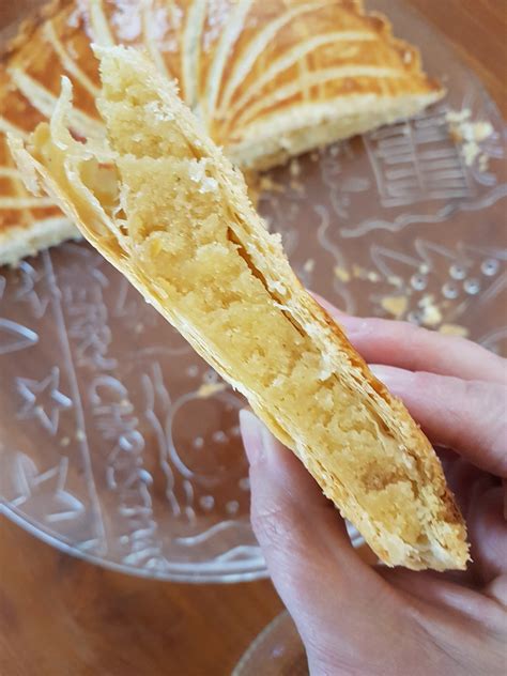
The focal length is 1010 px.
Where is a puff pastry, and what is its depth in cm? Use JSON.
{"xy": [242, 304], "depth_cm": 20.4}
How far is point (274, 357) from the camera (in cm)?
20.7
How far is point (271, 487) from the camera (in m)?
0.24
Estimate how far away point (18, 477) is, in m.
0.30
